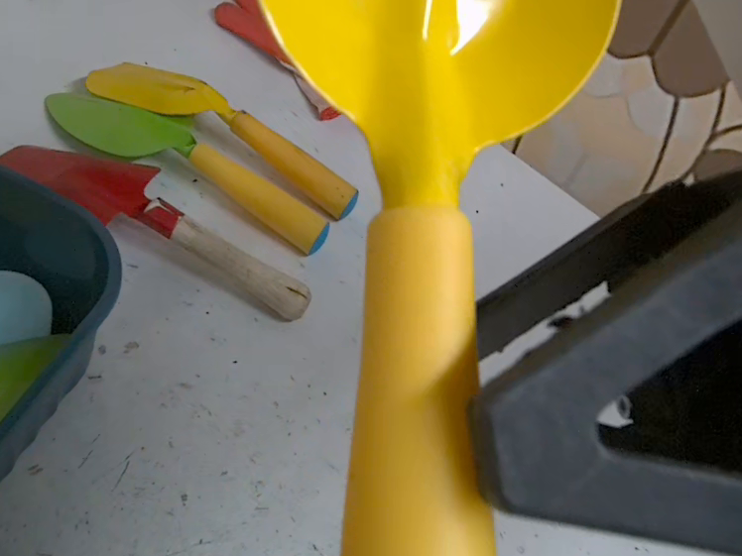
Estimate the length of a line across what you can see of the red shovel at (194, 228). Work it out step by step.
Actual size: about 18.5 cm
Edge pixels: (45, 147), (309, 291)
Size in pixels = sqrt((309 - 45)^2 + (291 - 147)^2) = 301 px
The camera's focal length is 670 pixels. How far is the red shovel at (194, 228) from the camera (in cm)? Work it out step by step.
Depth = focal length * actual size / size in pixels = 670 * 18.5 / 301 = 41.2 cm
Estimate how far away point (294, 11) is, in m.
0.114
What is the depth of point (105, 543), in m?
0.295
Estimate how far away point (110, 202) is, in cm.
39.8
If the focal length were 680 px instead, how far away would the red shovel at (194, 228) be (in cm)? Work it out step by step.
Depth = focal length * actual size / size in pixels = 680 * 18.5 / 301 = 41.8 cm
